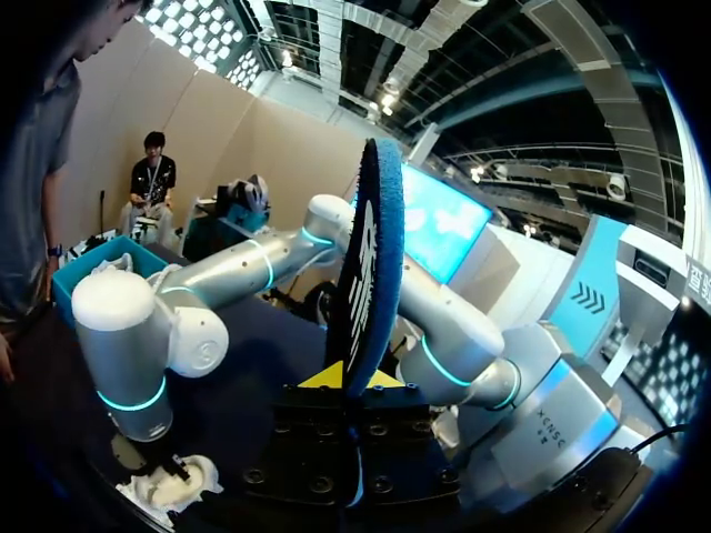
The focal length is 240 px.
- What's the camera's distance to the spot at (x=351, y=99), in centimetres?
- 510.6 centimetres
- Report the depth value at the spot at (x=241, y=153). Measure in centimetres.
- 208.6 centimetres
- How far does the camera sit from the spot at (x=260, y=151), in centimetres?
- 208.7 centimetres
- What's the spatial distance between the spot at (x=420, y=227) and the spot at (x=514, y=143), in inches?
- 182.9 inches
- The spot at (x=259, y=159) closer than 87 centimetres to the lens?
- No
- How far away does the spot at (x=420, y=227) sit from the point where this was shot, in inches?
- 66.8 inches
